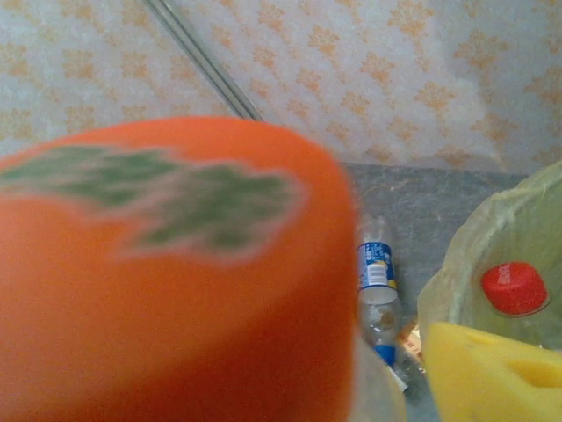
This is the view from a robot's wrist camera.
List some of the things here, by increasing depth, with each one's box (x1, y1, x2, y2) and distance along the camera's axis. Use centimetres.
- clear plastic bottle: [481, 262, 562, 353], 18.9 cm
- red bottle cap: [481, 262, 548, 316], 18.9 cm
- translucent plastic bag: [418, 162, 562, 339], 20.9 cm
- clear plastic bottle: [357, 213, 401, 367], 47.0 cm

